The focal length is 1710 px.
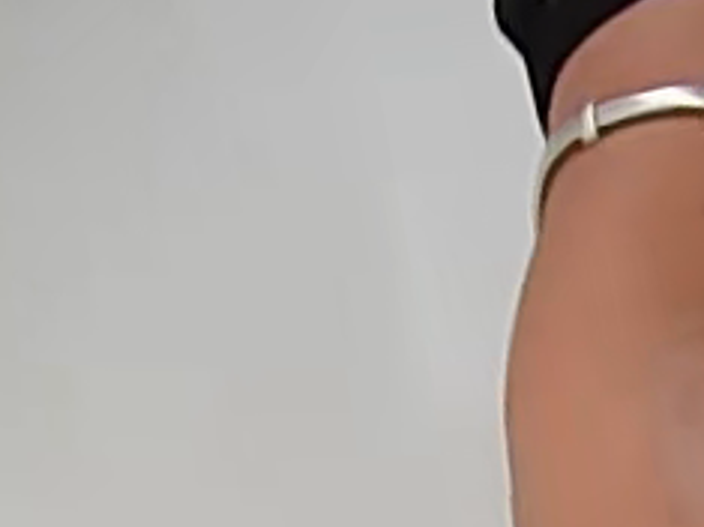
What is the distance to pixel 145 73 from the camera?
1.451ft

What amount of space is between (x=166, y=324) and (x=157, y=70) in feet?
0.25

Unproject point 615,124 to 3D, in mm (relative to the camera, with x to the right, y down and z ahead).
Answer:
(35, -18, 232)

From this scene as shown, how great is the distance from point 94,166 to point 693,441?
27.0 cm

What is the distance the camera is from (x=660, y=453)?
17.6 cm

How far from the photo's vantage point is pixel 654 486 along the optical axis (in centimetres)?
17.4

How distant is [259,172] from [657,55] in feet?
0.62

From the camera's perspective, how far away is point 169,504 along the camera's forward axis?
1.201 feet

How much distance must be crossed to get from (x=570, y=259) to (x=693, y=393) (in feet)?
0.14

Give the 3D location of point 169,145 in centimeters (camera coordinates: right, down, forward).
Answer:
(-4.6, -3.0, 43.1)

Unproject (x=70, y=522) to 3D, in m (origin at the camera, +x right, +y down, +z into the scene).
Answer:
(-0.060, 0.055, 0.360)

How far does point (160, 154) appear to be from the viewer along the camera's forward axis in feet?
1.41

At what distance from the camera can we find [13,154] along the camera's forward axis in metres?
0.42

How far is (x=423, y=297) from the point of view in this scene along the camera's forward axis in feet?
1.30

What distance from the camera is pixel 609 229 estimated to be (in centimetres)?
22.1

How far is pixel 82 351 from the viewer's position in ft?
1.30

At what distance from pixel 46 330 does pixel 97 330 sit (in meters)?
0.01

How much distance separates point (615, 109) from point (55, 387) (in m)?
0.19
